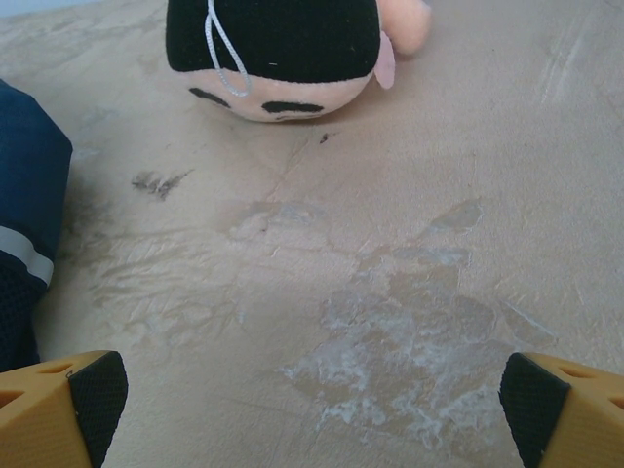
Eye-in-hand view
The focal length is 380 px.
Estimate how much forward motion is left before the fingertips draw level with the round plush toy at 284,50. I need it in centimetres.
Answer:
Something like 10.6 centimetres.
sideways offset the round plush toy at 284,50 vs gripper
I need it in centimetres.
Answer:
Maybe 1.4 centimetres left.
wrist camera vertical offset from the gripper's centerline to the round plush toy at 284,50
I need it in centimetres.
Answer:
Just 7.2 centimetres up.
